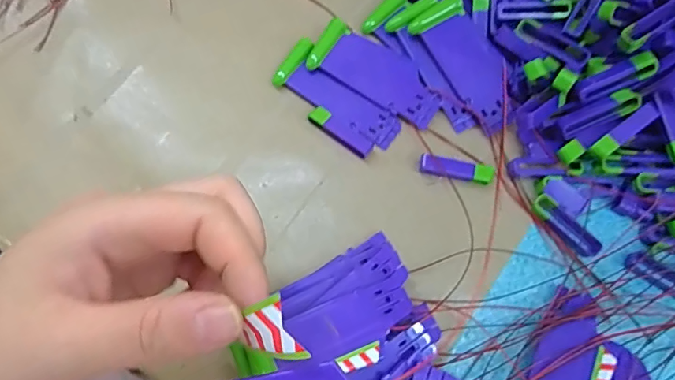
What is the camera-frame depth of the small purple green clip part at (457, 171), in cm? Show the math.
Edge pixels: (418, 161), (494, 176)
Actual size across the line of sight ≈ 4.8 cm
Size in the image = sqrt((494 - 418)^2 + (176 - 161)^2) = 77 px
Focal length ≈ 480 px
Distance = focal length * actual size / size in the image = 480 * 4.8 / 77 = 29.9 cm
